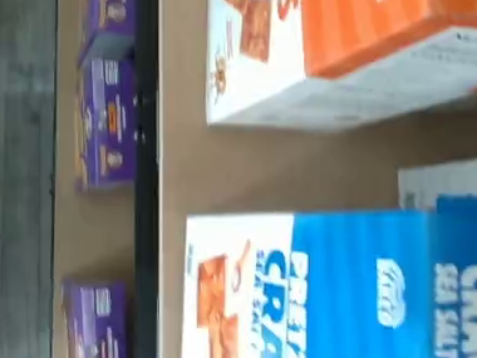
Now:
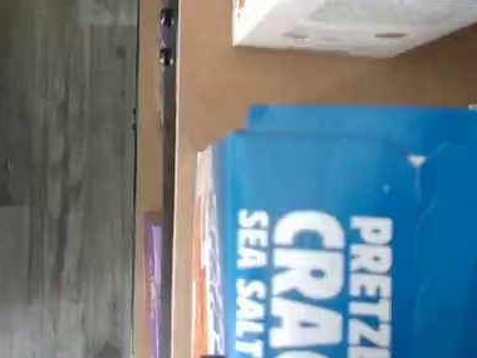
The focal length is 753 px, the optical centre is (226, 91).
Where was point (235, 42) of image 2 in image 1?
[210, 121]
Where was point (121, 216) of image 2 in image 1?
[36, 284]
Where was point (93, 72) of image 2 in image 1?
[8, 140]
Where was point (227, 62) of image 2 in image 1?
[204, 139]
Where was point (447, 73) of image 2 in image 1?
[381, 145]
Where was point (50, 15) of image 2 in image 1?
out of view
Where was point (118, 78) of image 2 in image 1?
[33, 145]
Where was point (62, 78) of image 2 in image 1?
out of view
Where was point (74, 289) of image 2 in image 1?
out of view
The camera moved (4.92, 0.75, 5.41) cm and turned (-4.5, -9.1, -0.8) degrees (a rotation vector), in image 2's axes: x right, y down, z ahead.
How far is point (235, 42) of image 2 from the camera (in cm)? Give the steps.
In image 1: (210, 121)
Lens distortion: small
Without the rotation = (210, 121) rotated by (4.5, 9.1, 0.8) degrees = (330, 62)
Disparity in x = 330 - 235 = 95 px
Pixels from centre = 330 - 226 = 104 px
Depth = (focal length * move right - pixels from centre * move ahead) / disparity = (753 * 4.92 - 104 * 5.41) / 95 = (3704.76 - 562.64) / 95 = 3142.12 / 95 = 33.1 cm
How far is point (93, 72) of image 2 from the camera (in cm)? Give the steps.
In image 1: (8, 140)
Lens distortion: small
Without the rotation = (8, 140) rotated by (4.5, 9.1, 0.8) degrees = (133, 78)
Disparity in x = 133 - 93 = 40 px
Pixels from centre = 133 - 226 = -93 px
Depth = (focal length * move right - pixels from centre * move ahead) / disparity = (753 * 4.92 - (-93) * 5.41) / 40 = (3704.76 - (-503.13)) / 40 = 4207.89 / 40 = 105.2 cm
